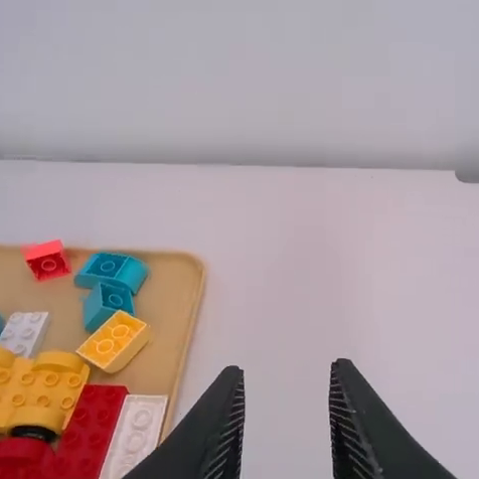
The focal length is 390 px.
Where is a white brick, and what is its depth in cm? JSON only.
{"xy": [136, 439], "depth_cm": 27.0}
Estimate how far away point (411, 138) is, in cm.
55.2
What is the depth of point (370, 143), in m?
0.559
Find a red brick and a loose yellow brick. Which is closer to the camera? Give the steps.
Red brick: at (94, 429), depth ≈ 26.8 cm
Loose yellow brick: at (115, 341), depth ≈ 31.7 cm
Compare the depths: 26.8 < 31.7
Answer: red brick
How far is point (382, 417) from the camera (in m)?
0.066
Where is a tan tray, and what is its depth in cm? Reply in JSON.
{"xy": [194, 287], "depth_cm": 38.7}
